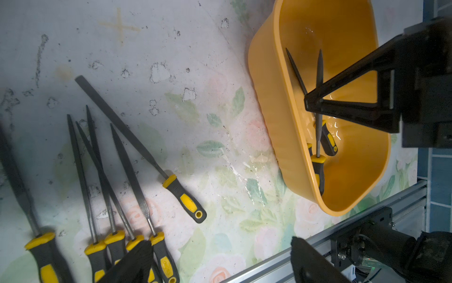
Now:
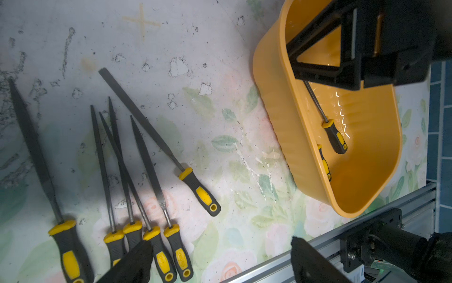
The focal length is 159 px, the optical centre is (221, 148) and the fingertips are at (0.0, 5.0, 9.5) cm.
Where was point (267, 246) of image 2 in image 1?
[256, 250]
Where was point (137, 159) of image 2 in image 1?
[118, 168]
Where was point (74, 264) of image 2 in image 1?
[53, 278]
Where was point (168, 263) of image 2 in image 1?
[153, 272]
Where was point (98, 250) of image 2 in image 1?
[80, 261]
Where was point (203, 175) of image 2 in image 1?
[189, 181]
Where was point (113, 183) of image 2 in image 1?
[94, 193]
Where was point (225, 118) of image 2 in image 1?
[211, 124]
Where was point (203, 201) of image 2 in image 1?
[187, 209]
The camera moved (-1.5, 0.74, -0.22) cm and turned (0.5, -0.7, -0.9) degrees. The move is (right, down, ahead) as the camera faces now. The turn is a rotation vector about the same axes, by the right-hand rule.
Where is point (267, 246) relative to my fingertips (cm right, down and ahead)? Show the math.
Match in image 1: (256, 250)
Lens distortion: small
Without the rotation = (256, 250) rotated by (-0.5, 0.7, 0.9) degrees = (257, 253)
Disparity in x = 257 − 267 = -10 px
Pixels from centre = 257 − 221 = 36 px
Depth = (focal length × move right − pixels from centre × move ahead) / disparity = (159 × (-1.5) − 36 × (-0.22)) / (-10) = (-238.5 − (-7.92)) / (-10) = -230.58 / (-10) = 23.1 cm
Right of the camera ≈ 6.7 cm
Down from the camera ≈ 13.4 cm
From the fingertips = (right, down, depth) − fingertips = (6.7, 13.4, 23.1) − (0.0, 5.0, 9.5) = (6.7, 8.4, 13.6) cm
Between the fingers? no
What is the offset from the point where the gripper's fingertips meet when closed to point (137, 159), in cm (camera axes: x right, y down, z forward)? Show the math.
Match in image 1: (118, 168)
Lens distortion: small
Without the rotation = (118, 168) rotated by (-0.5, 0.7, 0.9) degrees = (120, 168)
Disparity in x = 120 − 137 = -17 px
Pixels from centre = 120 − 221 = -101 px
Depth = (focal length × move right − pixels from centre × move ahead) / disparity = (159 × (-1.5) − (-101) × (-0.22)) / (-17) = (-238.5 − 22.22) / (-17) = -260.72 / (-17) = 15.3 cm
Right of the camera = (x − centre x) × depth / focal length = (137 − 221) × 15.3 / 159 = -8.1 cm
Down from the camera = (y − centre y) × depth / focal length = (159 − 148) × 15.3 / 159 = 1.1 cm
From the fingertips = (right, down, depth) − fingertips = (-8.1, 1.1, 15.3) − (0.0, 5.0, 9.5) = (-8.1, -3.9, 5.8) cm
Between the fingers? no
